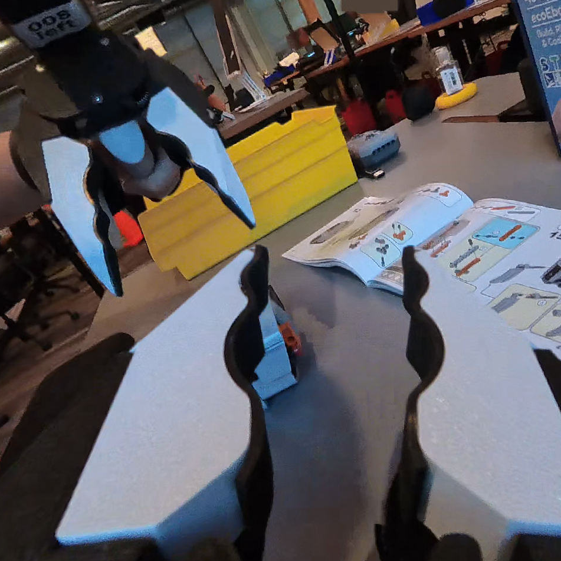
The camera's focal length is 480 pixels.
Input: How much more remote from the camera is the spot at pixel (196, 101) than the spot at pixel (227, 558) (cm)?
Output: 24.2 cm
Input: I need to know: is the spot at pixel (440, 157) over 130 cm from the camera? Answer yes or no.
Output: no
Input: How far is the spot at pixel (227, 558) away from the spot at pixel (250, 269) (cm)?
Output: 7.2 cm
Input: distance from the spot at pixel (216, 337) to the spot at pixel (319, 558) (cm)?
Output: 14.3 cm
Input: Tell me the distance from the viewpoint to the spot at pixel (319, 558). Report lengths in cm.
Output: 19.2 cm
